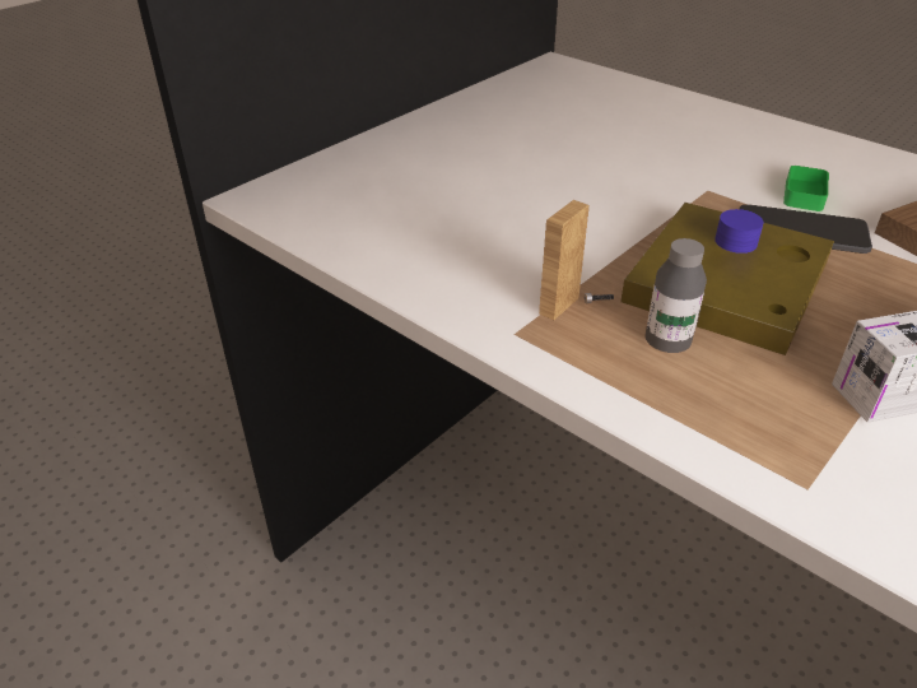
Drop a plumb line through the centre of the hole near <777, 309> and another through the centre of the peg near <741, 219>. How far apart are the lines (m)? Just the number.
0.126
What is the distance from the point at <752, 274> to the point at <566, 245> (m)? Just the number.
0.215
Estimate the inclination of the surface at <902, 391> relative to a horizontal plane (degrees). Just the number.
90
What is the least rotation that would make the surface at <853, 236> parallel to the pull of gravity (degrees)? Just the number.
90
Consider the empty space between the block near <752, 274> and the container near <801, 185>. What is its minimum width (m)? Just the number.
0.112
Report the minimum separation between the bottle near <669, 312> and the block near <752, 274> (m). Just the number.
0.010
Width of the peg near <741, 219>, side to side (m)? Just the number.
0.046
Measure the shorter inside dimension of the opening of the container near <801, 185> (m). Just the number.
0.045
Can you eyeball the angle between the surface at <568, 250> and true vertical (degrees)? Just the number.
0
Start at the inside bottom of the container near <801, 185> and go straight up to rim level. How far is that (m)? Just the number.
0.019
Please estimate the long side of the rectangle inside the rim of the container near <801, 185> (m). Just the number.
0.075
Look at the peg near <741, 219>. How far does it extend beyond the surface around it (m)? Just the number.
0.029
